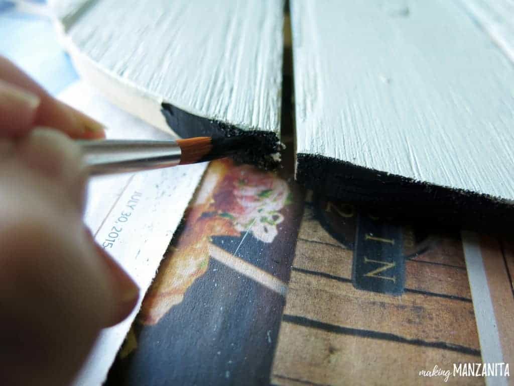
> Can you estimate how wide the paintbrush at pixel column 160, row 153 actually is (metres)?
0.006
